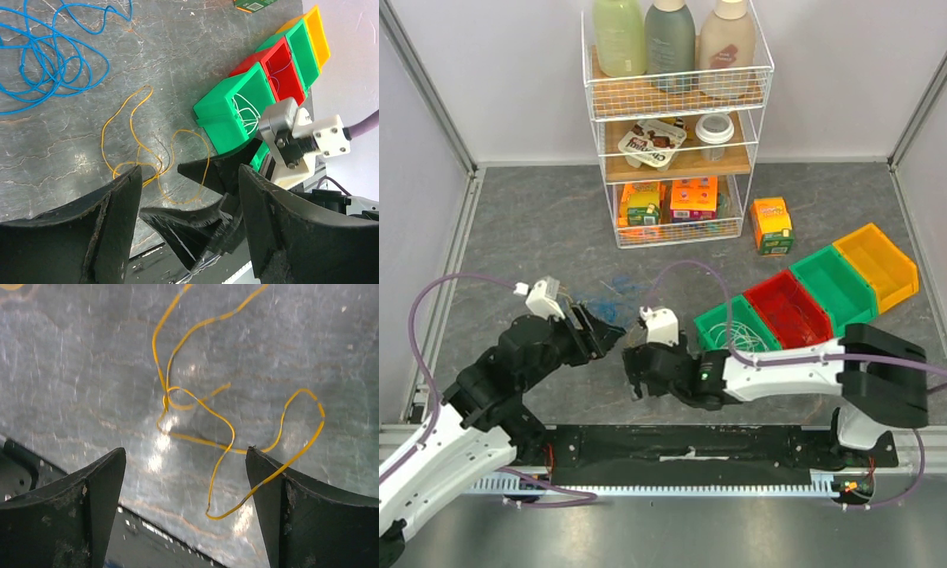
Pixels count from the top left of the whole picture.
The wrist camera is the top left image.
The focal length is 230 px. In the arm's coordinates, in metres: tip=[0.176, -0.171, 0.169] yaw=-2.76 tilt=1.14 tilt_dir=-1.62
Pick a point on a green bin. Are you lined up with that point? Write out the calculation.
Green bin: pixel (219, 103)
Spot straight below the gripper: (96, 171)
Error right in the image ≈ 0.142 m
Error up in the image ≈ 0.094 m
Image right, in the arm's axes = (cos(yaw), sin(yaw)) = (cos(-2.76), sin(-2.76)) = (-0.928, -0.372)
Image up, in the arm's axes = (-sin(yaw), cos(yaw)) = (0.372, -0.928)
Move = error right × image right + error up × image up = 0.142 × (-0.928, -0.372) + 0.094 × (0.372, -0.928) = (-0.097, -0.140) m
Goal = tip + move = (0.176, -0.171) + (-0.097, -0.140) = (0.079, -0.311) m
Distance to move = √((-0.097)² + (-0.140)²) = 0.170 m
Lined up (within 0.02 m)? 0.170 ≥ 0.02, so no
